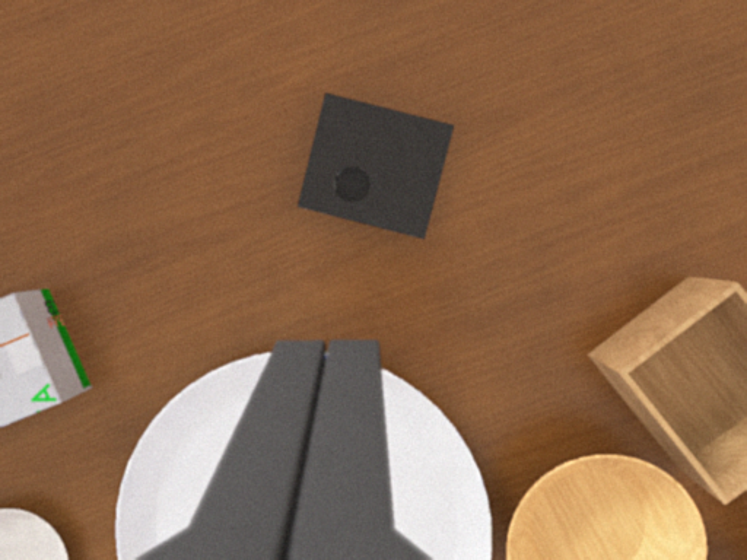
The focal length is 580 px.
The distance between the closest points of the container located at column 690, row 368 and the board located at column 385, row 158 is 11 cm.
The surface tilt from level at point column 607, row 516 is 0 degrees.
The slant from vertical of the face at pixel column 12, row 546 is 90 degrees.
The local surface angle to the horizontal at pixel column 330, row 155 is 0 degrees.
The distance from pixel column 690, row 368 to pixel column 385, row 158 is 21 cm.
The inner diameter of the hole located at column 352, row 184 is 2 cm.
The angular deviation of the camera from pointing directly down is 4 degrees.
